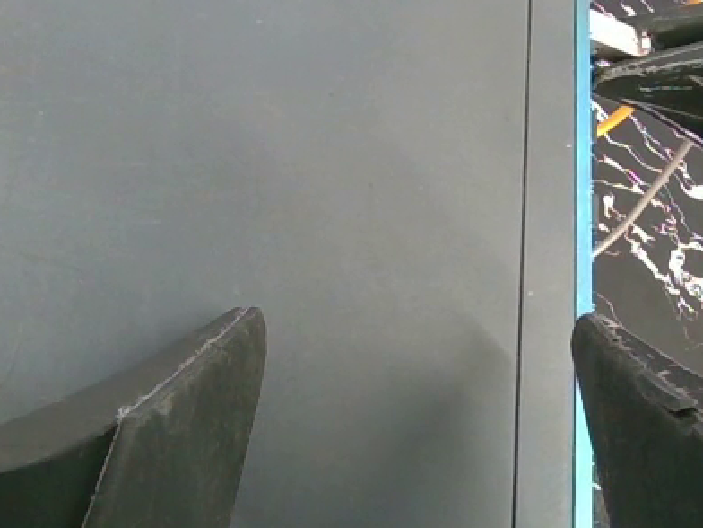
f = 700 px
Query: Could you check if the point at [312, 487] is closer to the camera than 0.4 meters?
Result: Yes.
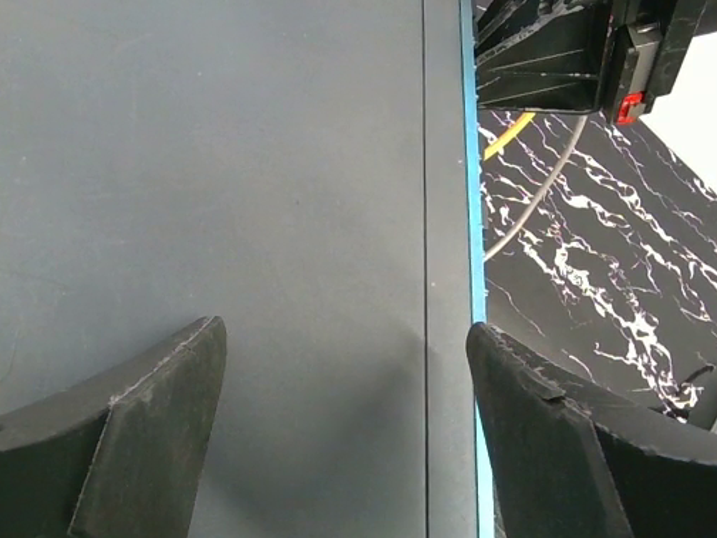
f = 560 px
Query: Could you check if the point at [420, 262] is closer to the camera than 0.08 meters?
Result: No.
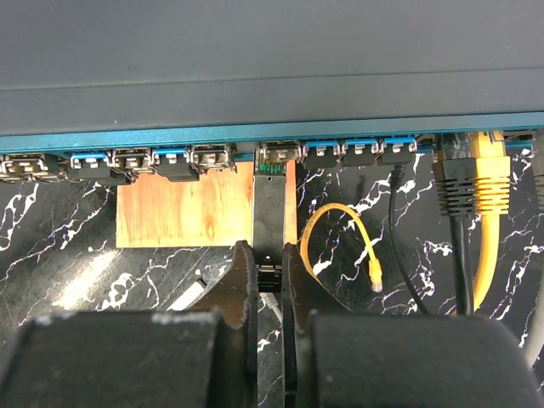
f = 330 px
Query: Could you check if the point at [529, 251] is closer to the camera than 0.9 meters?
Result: Yes.
